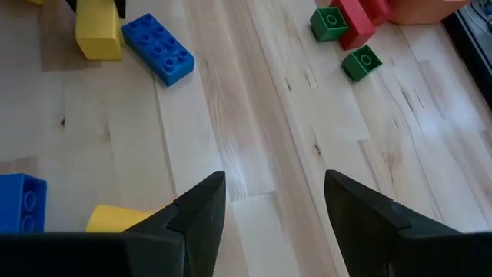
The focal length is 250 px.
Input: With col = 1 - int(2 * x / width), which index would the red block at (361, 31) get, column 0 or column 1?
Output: Column 0.
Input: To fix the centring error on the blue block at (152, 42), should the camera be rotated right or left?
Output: Left.
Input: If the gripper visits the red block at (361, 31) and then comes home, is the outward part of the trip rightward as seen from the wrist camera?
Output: Yes.
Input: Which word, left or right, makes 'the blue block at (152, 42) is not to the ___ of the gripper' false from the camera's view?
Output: Left.
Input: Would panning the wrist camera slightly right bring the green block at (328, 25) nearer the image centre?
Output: Yes.
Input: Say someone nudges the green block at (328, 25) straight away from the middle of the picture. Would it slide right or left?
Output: Right.
